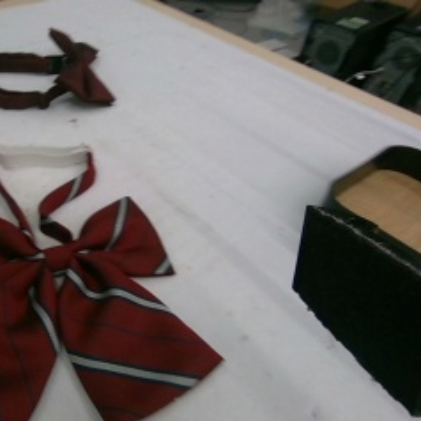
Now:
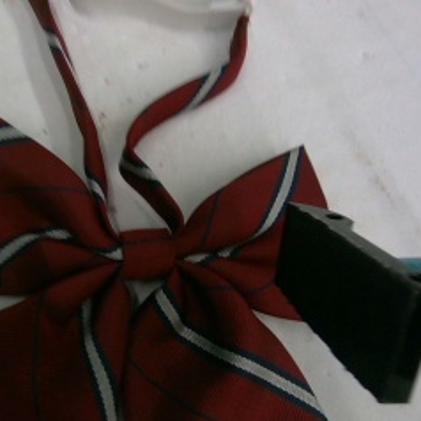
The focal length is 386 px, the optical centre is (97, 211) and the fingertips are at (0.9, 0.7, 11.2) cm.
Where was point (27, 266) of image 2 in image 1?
out of view
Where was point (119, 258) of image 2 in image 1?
[42, 257]
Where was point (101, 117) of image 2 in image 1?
[26, 211]
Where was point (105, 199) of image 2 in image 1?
[32, 237]
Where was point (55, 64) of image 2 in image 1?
out of view
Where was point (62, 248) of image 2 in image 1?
[13, 264]
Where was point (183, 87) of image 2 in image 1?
[64, 185]
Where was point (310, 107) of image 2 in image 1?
[136, 185]
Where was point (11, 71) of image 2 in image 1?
out of view
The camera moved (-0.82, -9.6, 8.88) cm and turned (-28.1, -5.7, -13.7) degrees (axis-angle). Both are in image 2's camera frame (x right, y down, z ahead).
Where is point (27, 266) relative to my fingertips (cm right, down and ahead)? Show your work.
Match in image 1: out of view, so can't triangulate
Depth ≈ 12.0 cm
Right of the camera = (x - centre x) × depth / focal length = (27 - 97) × 12.0 / 386 = -2.2 cm
Down from the camera = (y - centre y) × depth / focal length = (266 - 211) × 12.0 / 386 = 1.7 cm
From the fingertips = (right, down, depth) - fingertips = (-2.2, 1.7, 12.0) - (0.9, 0.7, 11.2) = (-3.1, 1.0, 0.8) cm
Between the fingers? maybe
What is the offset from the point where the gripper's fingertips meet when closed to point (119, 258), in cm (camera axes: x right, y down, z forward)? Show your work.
Match in image 1: (42, 257)
Lens distortion: small
Without the rotation = (42, 257) rotated by (28.1, 5.7, 13.7) degrees = (93, 52)
Disparity in y = 52 - 258 = -206 px
Pixels from centre = 52 - 211 = -159 px
Depth = (focal length × move down - pixels from centre × move ahead) / disparity = (386 × (-9.6) - (-159) × 8.88) / (-206) = (-3705.6 - (-1411.92)) / (-206) = -2293.68 / (-206) = 11.1 cm
Right of the camera = (x - centre x) × depth / focal length = (119 - 97) × 11.1 / 386 = 0.6 cm
Down from the camera = (y - centre y) × depth / focal length = (258 - 211) × 11.1 / 386 = 1.4 cm
From the fingertips = (right, down, depth) - fingertips = (0.6, 1.4, 11.1) - (0.9, 0.7, 11.2) = (-0.3, 0.7, -0.1) cm
Between the fingers? yes
